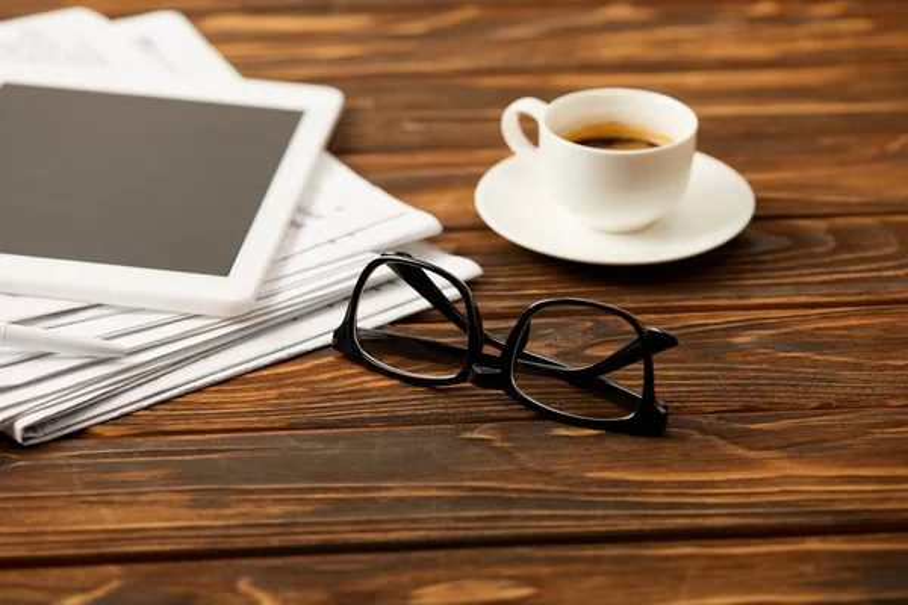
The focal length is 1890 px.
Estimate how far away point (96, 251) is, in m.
0.853
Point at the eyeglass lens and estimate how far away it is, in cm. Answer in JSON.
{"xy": [575, 356], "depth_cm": 82.9}
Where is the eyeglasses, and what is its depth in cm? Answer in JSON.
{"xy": [530, 356], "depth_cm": 81.3}
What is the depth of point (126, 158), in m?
0.927
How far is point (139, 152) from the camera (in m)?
0.933
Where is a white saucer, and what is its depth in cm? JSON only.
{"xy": [581, 244], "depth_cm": 89.0}
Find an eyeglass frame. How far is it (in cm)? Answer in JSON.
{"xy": [507, 350], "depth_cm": 79.5}
